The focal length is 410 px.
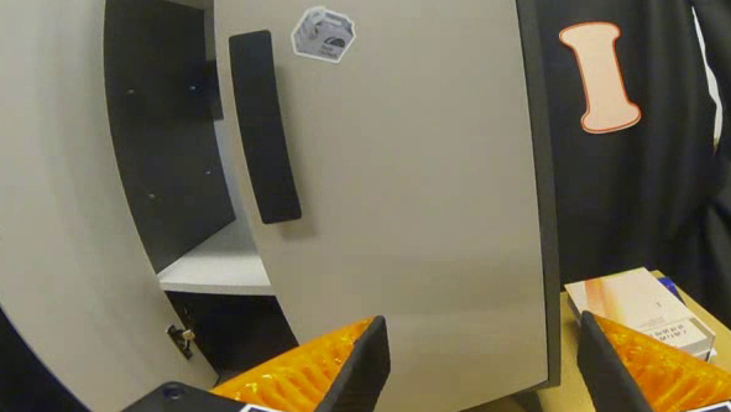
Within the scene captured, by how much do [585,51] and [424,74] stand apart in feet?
2.34

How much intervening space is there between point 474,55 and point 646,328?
0.51 m

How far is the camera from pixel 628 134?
2.603 ft

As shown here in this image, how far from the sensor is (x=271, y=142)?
0.999ft

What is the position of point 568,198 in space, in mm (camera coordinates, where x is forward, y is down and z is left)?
(827, -11, -471)

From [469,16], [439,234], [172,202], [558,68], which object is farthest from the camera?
[558,68]

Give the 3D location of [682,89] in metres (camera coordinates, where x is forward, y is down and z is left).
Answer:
(0.731, -0.334, -0.815)

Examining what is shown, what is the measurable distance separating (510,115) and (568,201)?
0.63m

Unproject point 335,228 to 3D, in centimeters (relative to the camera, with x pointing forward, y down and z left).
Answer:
(35.1, 2.3, 2.7)

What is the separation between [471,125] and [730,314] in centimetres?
101.7

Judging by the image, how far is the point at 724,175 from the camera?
71.4cm

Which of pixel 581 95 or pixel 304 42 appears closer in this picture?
pixel 304 42

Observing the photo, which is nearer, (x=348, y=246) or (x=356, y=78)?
(x=356, y=78)

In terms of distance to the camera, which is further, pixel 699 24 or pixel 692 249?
pixel 692 249

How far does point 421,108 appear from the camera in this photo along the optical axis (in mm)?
314

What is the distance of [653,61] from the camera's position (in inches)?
29.16

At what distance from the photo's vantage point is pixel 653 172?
0.80m

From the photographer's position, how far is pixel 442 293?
14.66 inches

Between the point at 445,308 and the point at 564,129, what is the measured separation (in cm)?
64.4

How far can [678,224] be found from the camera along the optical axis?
812 millimetres

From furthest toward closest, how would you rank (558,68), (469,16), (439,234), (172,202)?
(558,68)
(172,202)
(439,234)
(469,16)

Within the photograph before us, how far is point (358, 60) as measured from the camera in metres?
0.30

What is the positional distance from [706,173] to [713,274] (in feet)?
1.08
